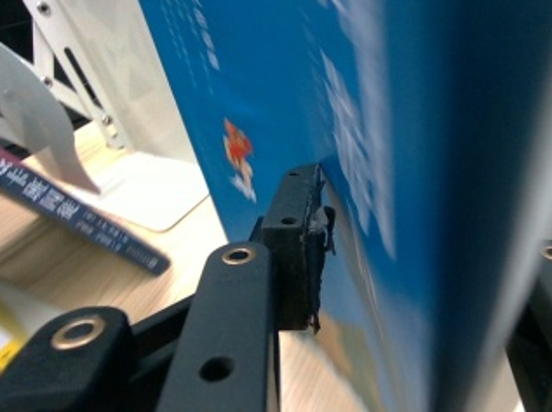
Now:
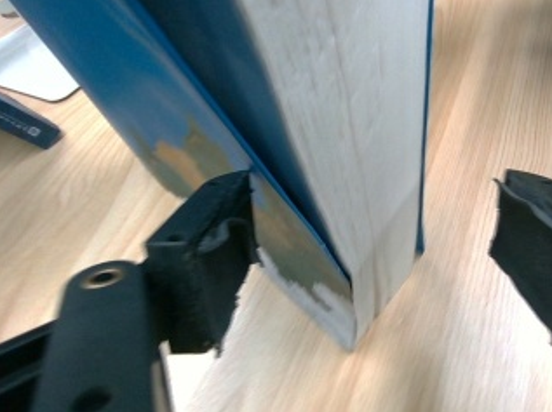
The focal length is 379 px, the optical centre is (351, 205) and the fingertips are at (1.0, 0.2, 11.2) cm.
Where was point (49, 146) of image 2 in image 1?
[159, 275]
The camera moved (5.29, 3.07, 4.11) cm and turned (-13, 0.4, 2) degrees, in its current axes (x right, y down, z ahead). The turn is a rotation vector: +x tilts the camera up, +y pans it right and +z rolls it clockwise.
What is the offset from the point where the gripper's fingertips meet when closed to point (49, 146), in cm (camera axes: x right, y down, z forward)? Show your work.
Match in image 1: (159, 275)
Lens distortion: small
Without the rotation = (159, 275) rotated by (13, -0.4, -2) degrees = (160, 195)
Shift in x = 160 - 49 = 111 px
Pixels from centre = 160 - 351 = -191 px
Depth = (focal length * move right - pixels from centre * move ahead) / shift = (379 * 5.29 - (-191) * 4.11) / 111 = (2004.91 - (-785.01)) / 111 = 2789.92 / 111 = 25.1 cm
Right of the camera: about -20.3 cm
Down from the camera: about -3.9 cm
From the fingertips = (right, down, depth) - fingertips = (-20.3, -3.9, 25.1) - (1.0, 0.2, 11.2) = (-21.3, -4.1, 13.9) cm
If I closed now, would that point be between the fingertips? no
